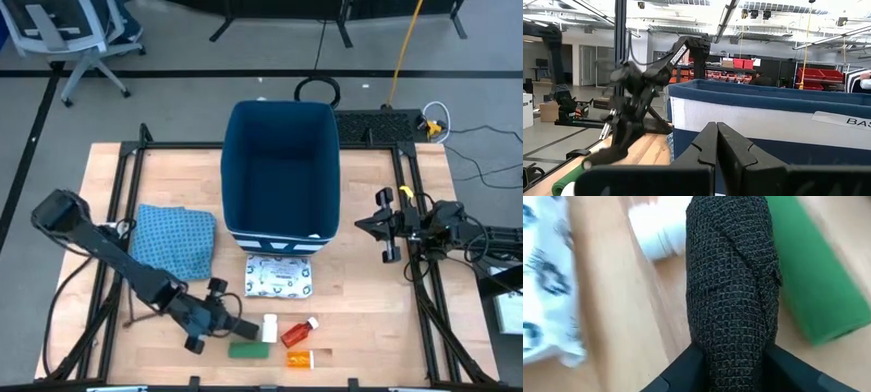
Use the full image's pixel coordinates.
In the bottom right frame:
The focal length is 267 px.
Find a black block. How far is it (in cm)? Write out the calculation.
Location: (728, 292)
Edge pixels: (687, 307), (778, 305)
Size in pixels = √((778 - 687)² + (307 - 305)²) = 91 px
Actual size ≈ 3.6 cm
Depth = focal length × actual size / size in pixels = 267 × 3.6 / 91 = 10.6 cm
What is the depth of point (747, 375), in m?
0.091
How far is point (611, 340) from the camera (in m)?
0.176
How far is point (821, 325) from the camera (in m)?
0.139
